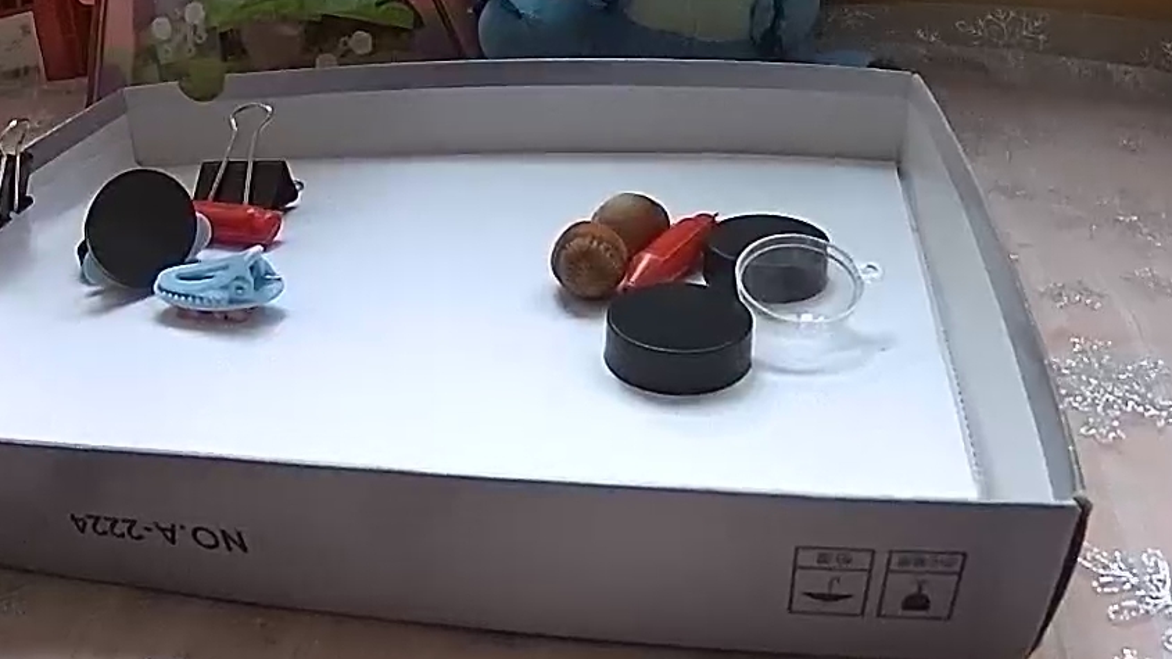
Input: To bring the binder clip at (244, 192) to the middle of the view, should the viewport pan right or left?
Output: Left.
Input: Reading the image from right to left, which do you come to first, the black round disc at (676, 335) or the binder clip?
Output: The black round disc.
